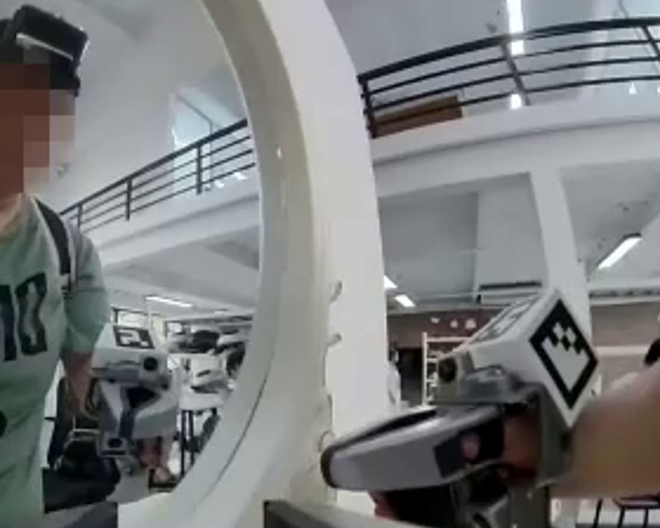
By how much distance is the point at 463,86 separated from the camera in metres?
3.15

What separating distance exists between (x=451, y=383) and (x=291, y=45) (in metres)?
0.42

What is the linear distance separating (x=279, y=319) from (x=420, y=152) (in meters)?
2.75

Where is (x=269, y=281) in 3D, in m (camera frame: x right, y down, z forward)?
(-0.062, 0.018, 0.382)

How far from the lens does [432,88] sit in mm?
3290

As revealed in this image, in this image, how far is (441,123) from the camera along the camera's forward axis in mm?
2856

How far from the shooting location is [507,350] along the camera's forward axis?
0.24 metres

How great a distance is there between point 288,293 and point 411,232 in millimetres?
3673

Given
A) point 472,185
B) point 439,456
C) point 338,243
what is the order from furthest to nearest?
point 472,185
point 338,243
point 439,456

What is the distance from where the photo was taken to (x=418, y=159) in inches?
113.34

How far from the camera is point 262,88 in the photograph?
41.0cm

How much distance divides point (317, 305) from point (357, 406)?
25.9 centimetres

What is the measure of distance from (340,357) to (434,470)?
269 mm

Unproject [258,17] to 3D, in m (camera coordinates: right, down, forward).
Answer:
(-0.060, -0.285, 0.383)

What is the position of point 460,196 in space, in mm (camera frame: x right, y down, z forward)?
(1073, -550, 3117)

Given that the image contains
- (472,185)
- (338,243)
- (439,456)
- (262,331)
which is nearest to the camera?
(439,456)

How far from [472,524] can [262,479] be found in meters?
0.16

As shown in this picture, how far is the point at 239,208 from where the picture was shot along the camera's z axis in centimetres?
333.6

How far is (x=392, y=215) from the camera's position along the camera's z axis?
3512 mm

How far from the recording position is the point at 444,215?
3524 millimetres

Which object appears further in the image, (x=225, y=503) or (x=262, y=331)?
(x=262, y=331)

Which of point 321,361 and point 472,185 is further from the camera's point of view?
point 472,185

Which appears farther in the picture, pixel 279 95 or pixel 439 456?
pixel 279 95
